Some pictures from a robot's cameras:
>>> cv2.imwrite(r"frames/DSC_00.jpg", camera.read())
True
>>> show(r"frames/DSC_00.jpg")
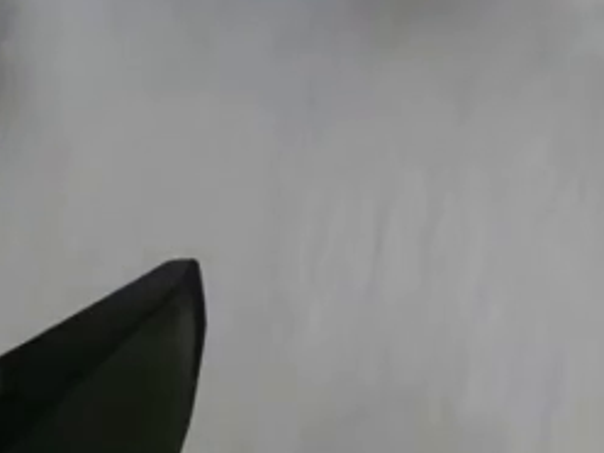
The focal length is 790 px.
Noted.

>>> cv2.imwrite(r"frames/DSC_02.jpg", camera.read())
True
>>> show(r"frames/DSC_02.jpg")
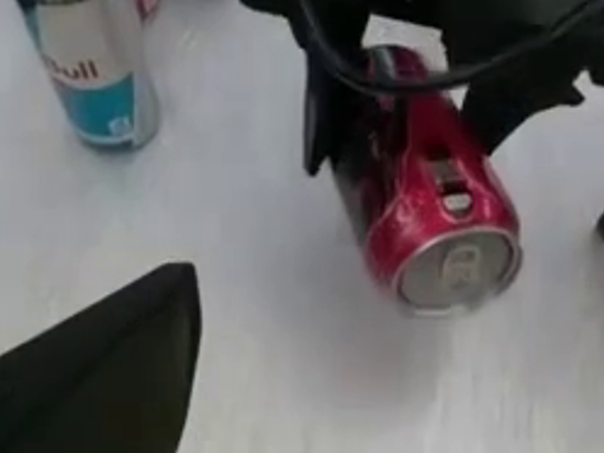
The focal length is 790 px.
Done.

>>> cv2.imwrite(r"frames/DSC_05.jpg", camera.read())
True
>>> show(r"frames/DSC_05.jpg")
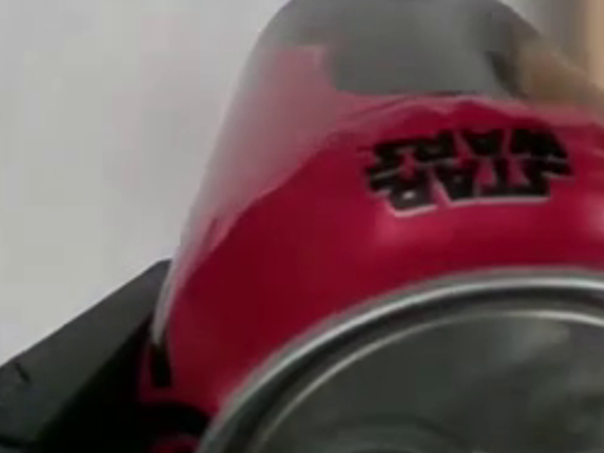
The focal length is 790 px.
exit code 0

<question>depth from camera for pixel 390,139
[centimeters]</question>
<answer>7.1 cm</answer>
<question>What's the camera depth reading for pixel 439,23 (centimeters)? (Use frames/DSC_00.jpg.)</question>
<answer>40.4 cm</answer>
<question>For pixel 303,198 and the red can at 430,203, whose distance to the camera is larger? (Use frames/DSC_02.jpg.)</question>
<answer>pixel 303,198</answer>
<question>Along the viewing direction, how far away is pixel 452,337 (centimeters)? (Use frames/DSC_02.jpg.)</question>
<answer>41.8 cm</answer>
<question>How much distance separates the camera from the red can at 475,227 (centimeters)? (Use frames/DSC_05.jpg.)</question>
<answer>6.6 cm</answer>
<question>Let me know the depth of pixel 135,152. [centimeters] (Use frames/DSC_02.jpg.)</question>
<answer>46.9 cm</answer>
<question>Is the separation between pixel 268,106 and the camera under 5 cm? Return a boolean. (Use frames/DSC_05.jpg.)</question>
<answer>false</answer>
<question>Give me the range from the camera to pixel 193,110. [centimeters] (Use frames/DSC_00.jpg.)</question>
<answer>40.7 cm</answer>
